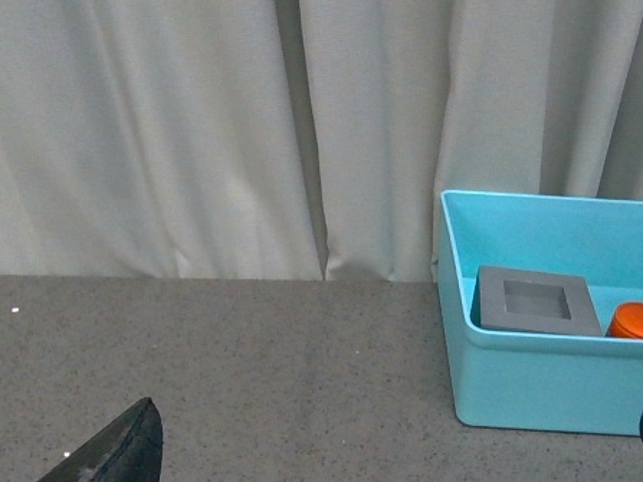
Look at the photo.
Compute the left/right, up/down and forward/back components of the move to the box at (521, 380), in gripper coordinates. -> right 0.122 meters; down 0.189 meters; forward 0.257 meters
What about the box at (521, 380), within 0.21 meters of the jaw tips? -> no
